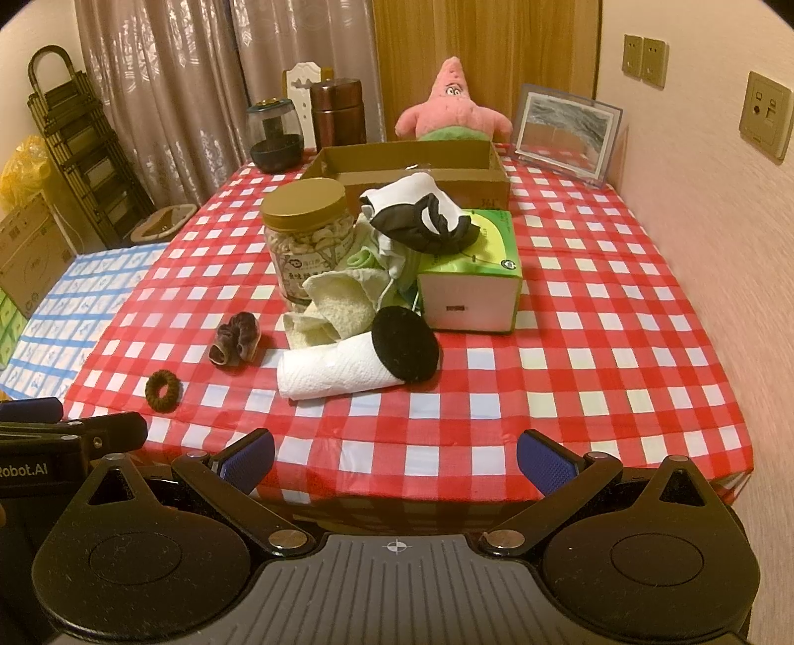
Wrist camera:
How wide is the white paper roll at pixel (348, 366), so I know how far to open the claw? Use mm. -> 47
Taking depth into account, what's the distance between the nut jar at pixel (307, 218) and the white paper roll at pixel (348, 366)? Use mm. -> 147
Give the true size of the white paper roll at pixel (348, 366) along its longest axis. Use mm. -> 98
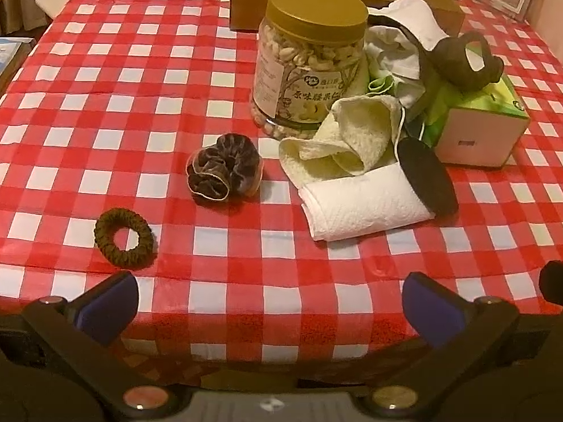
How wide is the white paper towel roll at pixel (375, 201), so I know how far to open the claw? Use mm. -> 49
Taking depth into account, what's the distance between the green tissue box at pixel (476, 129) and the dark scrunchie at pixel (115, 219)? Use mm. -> 338
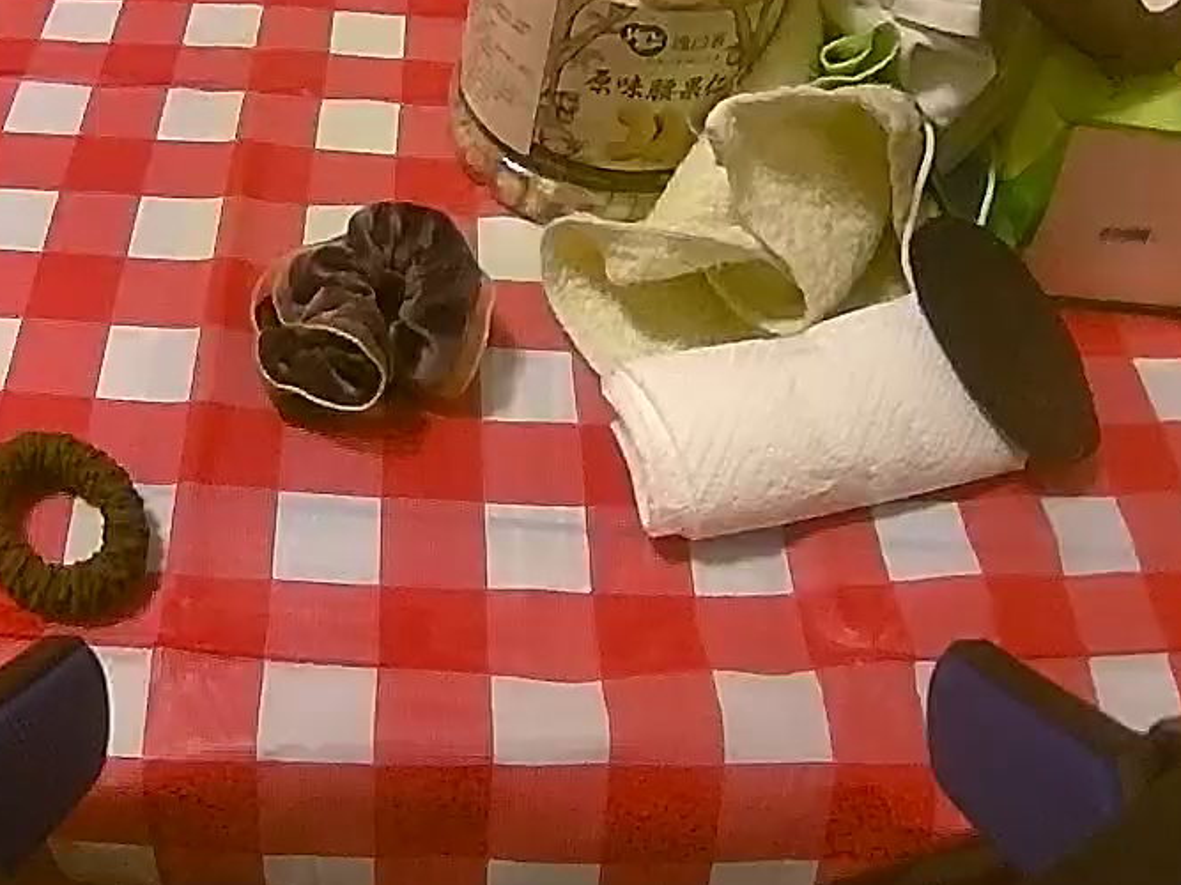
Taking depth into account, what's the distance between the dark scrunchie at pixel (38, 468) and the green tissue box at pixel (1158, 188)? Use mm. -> 337
